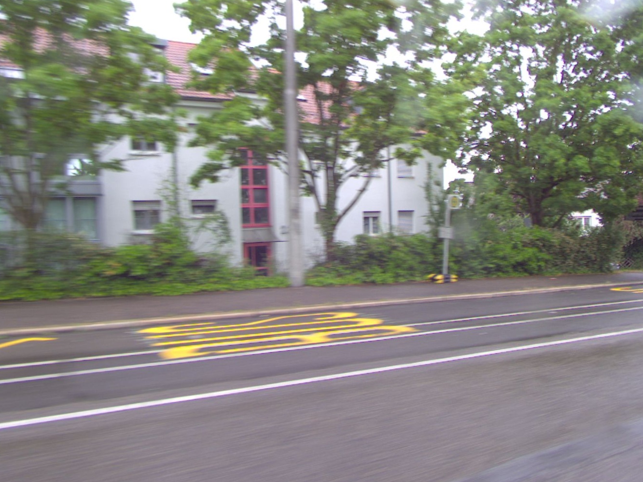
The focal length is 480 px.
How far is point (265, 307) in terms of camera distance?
359 inches

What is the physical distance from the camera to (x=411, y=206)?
23.3 m

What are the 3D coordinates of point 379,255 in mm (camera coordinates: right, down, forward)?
(1698, 419, 13989)

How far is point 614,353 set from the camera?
6264mm

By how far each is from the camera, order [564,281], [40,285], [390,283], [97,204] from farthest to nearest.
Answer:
[97,204], [564,281], [390,283], [40,285]

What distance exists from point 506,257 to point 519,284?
307 centimetres

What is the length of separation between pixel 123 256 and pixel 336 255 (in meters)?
6.21

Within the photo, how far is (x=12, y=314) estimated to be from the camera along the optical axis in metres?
7.79

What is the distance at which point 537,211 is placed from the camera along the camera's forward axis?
19932mm

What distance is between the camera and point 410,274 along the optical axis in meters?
14.2

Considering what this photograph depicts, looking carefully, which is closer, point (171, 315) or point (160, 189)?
point (171, 315)

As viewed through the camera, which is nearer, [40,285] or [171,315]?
[171,315]

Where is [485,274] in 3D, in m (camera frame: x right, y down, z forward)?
(5.32, 1.03, 15.48)

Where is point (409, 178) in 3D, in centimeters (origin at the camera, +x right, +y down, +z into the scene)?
(424, -289, 2309)

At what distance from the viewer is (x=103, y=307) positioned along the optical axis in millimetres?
8531

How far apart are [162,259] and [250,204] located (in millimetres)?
8718

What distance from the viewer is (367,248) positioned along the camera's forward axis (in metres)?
13.6

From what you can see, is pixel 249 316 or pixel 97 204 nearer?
pixel 249 316

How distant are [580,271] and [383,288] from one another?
936 cm

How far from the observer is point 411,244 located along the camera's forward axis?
14595 mm

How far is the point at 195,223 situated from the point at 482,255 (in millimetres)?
10165

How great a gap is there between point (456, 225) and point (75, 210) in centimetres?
1242

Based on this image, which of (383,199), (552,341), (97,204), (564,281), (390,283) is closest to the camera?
(552,341)
